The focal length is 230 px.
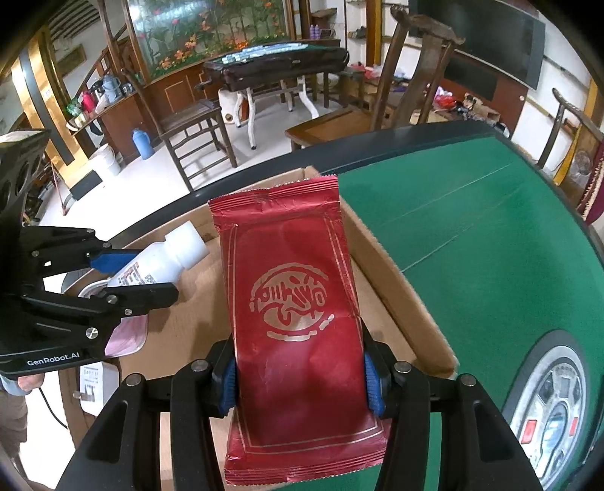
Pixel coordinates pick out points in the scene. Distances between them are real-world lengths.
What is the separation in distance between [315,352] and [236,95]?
2.281 m

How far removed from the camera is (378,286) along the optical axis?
6.45 inches

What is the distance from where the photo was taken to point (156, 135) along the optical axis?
192.2 centimetres

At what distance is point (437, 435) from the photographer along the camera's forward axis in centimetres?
11.0

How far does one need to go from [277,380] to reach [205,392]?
2.9 centimetres

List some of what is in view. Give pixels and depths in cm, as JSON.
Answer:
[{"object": "red foil packet", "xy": [298, 314], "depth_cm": 9.7}, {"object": "green table", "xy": [491, 242], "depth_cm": 19.1}, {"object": "green worktop", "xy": [472, 234], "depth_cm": 19.8}]

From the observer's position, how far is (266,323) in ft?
0.313

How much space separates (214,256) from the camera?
20.2cm

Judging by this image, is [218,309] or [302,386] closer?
[302,386]

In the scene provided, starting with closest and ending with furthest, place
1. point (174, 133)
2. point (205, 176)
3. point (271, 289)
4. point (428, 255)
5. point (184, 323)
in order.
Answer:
point (271, 289) → point (184, 323) → point (428, 255) → point (174, 133) → point (205, 176)

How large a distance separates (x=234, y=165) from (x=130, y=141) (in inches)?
60.43

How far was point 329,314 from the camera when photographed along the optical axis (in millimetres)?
97

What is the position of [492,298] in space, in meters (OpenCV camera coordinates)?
(0.181, 0.035, 0.159)

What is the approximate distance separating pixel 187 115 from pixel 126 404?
5.494 ft

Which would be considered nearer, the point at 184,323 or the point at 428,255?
the point at 184,323

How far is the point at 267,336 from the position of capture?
0.092 meters

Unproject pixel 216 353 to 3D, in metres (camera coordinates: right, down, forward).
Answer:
(-0.034, 0.038, 0.086)

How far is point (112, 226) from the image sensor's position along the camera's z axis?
4.643 feet
